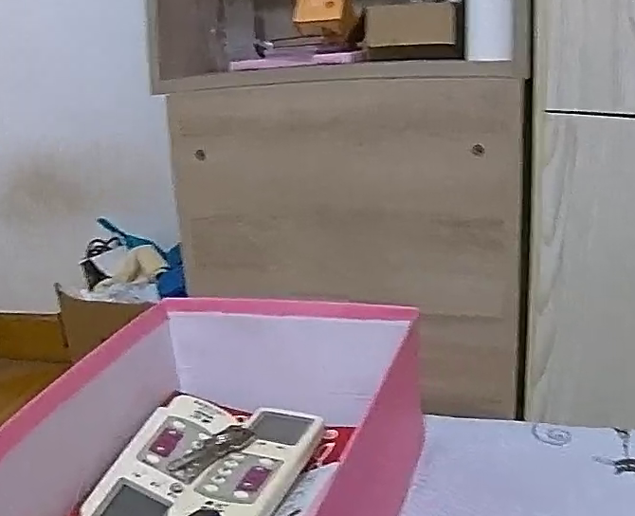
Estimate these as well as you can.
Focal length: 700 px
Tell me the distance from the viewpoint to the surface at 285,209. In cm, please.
88.5 centimeters
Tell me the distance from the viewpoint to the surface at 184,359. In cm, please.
55.9 centimeters
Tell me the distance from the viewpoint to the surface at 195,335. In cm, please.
55.0 centimeters
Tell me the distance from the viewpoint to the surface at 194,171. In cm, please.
91.7 centimeters
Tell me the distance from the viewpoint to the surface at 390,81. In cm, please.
79.1 centimeters
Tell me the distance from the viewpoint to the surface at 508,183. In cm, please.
77.5 centimeters
